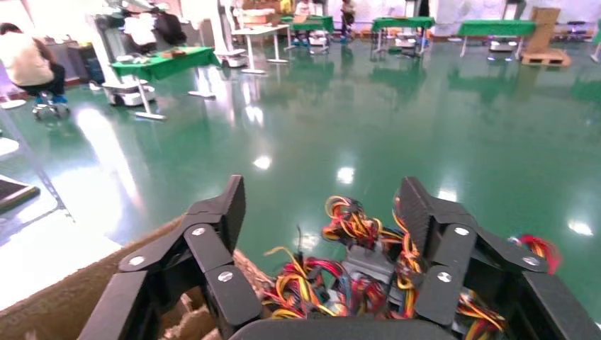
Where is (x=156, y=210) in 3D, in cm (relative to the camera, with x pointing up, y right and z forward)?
(-28.8, -115.5, 243.2)

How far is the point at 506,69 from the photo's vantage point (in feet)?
17.936

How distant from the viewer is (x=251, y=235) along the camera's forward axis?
6.955 feet

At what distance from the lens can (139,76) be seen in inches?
145.64

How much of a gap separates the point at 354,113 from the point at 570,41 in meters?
6.354

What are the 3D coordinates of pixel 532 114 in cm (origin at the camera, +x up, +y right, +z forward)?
(70.2, 271.8, 363.0)

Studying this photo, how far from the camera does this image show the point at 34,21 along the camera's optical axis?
520.3cm

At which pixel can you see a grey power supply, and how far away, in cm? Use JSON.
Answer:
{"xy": [368, 262], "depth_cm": 41.8}

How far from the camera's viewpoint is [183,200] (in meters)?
2.502

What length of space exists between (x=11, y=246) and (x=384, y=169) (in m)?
2.407

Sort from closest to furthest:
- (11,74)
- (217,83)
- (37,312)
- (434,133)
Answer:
(37,312), (434,133), (11,74), (217,83)

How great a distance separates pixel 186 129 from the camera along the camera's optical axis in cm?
372.3

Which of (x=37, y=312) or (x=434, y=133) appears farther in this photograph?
(x=434, y=133)

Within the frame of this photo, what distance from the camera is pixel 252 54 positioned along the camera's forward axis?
274.99 inches

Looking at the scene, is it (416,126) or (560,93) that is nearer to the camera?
(416,126)

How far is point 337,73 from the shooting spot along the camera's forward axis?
5.605 metres

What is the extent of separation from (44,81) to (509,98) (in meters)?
6.287

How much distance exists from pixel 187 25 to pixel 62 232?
776.5 cm
